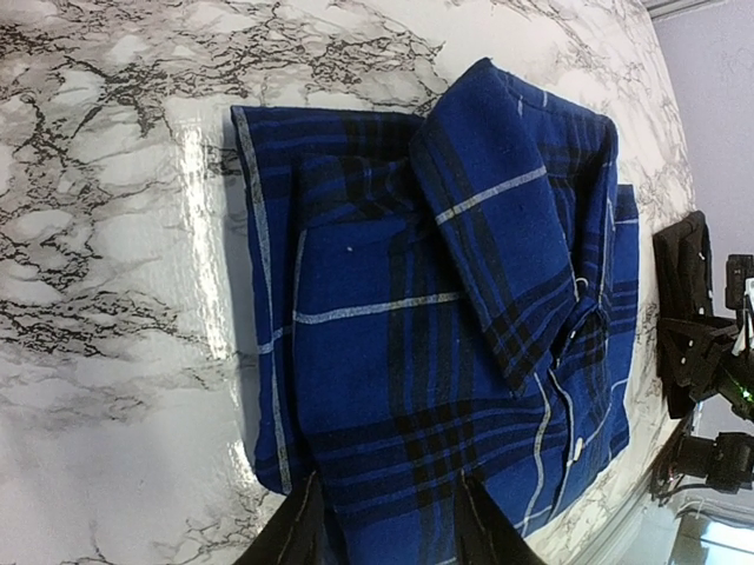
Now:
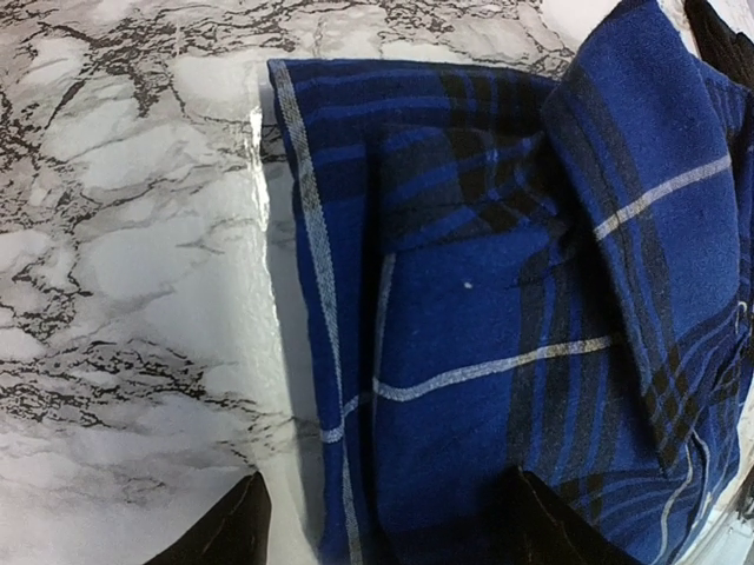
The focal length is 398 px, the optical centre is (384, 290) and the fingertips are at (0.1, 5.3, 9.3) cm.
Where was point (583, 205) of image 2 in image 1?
[428, 202]
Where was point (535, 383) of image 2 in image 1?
[404, 323]
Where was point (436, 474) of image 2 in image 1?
[338, 388]
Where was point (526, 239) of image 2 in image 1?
[390, 224]
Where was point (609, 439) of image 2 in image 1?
[467, 369]
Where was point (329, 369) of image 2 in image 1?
[264, 300]
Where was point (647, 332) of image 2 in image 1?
[484, 289]
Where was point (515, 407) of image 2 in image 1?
[391, 341]
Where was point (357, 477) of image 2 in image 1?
[282, 391]
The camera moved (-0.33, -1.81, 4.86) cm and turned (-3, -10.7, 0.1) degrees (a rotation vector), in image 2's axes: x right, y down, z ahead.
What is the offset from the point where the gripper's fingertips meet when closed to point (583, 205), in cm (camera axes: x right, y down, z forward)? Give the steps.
Same point in image 1: (428, 202)
Lens distortion: too large to triangulate
Estimated depth: about 7.6 cm
Right of the camera: about 4.3 cm
Down from the camera: about -1.8 cm
Offset = (right, down, depth) - fingertips = (4.3, -1.8, 7.6) - (0.1, 5.3, 9.3) = (4.2, -7.1, -1.7) cm
Would closing now pinch that exact spot? no
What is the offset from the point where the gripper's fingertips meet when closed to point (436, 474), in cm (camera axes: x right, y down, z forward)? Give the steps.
Same point in image 1: (338, 388)
Lens distortion: too large to triangulate
Estimated depth: about 8.5 cm
Right of the camera: about 1.2 cm
Down from the camera: about 4.2 cm
Offset = (right, down, depth) - fingertips = (1.2, 4.2, 8.5) - (0.1, 5.3, 9.3) = (1.1, -1.1, -0.8) cm
Would closing now pinch that exact spot? maybe
